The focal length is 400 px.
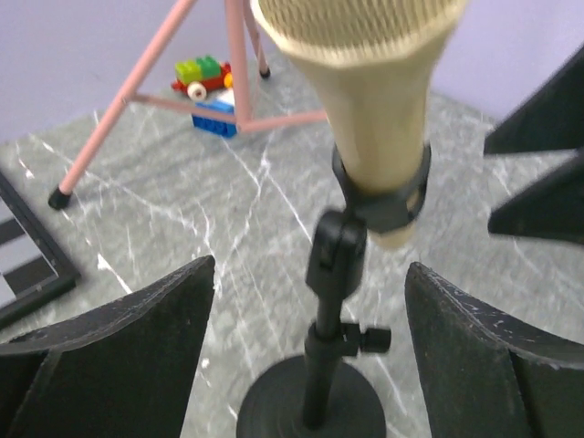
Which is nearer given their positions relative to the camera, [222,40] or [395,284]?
[395,284]

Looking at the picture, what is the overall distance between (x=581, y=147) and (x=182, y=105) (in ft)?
1.339

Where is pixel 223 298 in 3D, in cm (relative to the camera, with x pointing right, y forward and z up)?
(-6.6, 39.1, -7.8)

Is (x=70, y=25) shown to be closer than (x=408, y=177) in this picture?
No

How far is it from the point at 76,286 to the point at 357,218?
349 mm

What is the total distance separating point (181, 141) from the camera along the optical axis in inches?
22.65

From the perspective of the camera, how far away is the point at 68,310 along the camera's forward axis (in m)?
0.383

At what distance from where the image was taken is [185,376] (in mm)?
122

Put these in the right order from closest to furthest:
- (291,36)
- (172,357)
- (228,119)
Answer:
(291,36), (172,357), (228,119)

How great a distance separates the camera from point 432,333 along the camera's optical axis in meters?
0.108

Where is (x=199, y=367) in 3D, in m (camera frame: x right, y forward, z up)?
(-0.079, 0.344, -0.127)

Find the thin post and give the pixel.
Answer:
[330, 310]

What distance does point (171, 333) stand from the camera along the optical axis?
4.37 inches

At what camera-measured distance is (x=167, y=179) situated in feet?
1.698

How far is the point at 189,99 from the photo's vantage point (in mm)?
653

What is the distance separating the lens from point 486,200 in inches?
19.44

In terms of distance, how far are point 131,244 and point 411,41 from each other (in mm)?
416

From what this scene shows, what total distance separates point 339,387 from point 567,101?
257 mm
